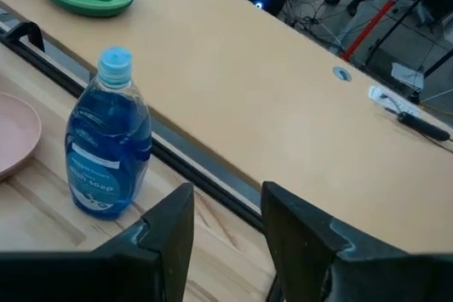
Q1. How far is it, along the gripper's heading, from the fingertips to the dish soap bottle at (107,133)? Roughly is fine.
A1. ~17 centimeters

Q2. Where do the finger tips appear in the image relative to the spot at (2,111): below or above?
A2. below

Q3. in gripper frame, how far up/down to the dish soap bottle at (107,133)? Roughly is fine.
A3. 3 centimeters down

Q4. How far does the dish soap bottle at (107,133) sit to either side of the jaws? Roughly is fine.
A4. 11 centimeters left

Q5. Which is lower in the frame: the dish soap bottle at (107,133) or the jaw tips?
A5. the jaw tips

